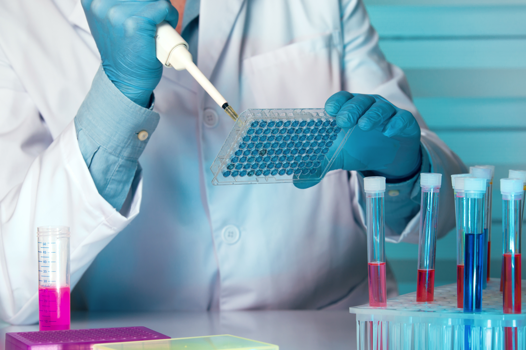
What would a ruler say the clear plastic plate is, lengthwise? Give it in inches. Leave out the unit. 4.9
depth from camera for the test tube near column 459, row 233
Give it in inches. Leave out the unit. 24.1
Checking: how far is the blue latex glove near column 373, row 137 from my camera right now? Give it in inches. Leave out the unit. 29.6
